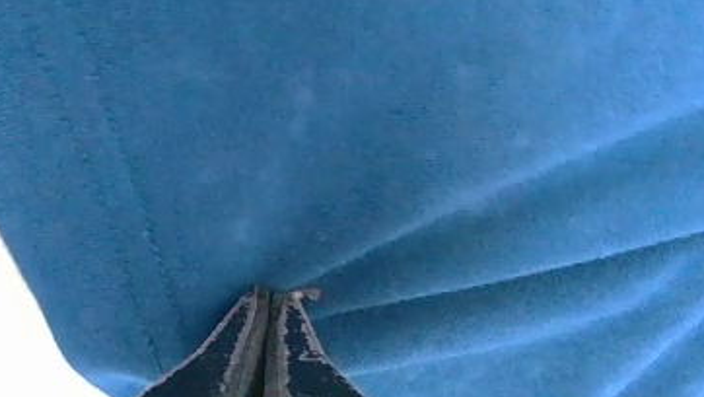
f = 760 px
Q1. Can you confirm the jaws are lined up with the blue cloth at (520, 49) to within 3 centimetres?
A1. Nope.

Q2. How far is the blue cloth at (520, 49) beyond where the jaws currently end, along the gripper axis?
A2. 2.4 centimetres.

